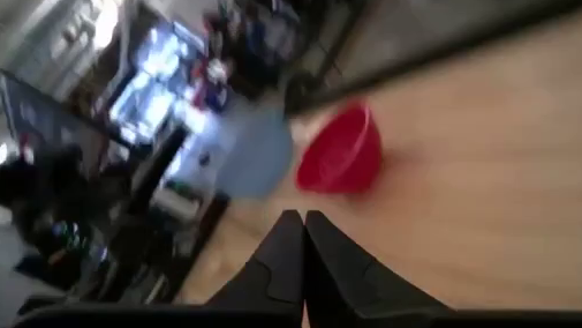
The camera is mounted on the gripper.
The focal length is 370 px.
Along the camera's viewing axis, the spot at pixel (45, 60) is 364.1 centimetres out.
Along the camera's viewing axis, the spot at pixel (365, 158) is 36.8 centimetres out.
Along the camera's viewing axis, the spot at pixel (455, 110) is 35.2 centimetres out.
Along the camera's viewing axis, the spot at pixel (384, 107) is 46.4 centimetres out.
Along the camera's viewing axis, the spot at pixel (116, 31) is 395.1 centimetres out.
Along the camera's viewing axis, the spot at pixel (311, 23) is 415.9 centimetres out.
